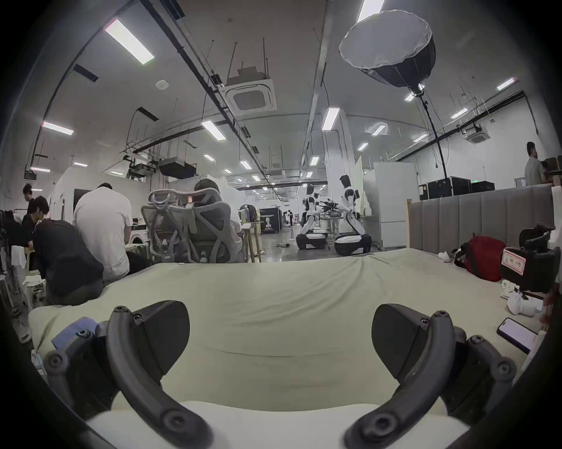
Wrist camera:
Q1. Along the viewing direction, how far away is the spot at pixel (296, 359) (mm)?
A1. 258

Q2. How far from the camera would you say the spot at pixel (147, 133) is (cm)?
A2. 496.9

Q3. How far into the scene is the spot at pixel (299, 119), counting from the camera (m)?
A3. 5.903

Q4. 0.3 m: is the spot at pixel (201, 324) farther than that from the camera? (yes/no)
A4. yes

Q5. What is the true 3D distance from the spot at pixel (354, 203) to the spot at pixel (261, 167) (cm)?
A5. 611.6

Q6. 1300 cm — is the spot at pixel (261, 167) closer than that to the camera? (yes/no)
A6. yes

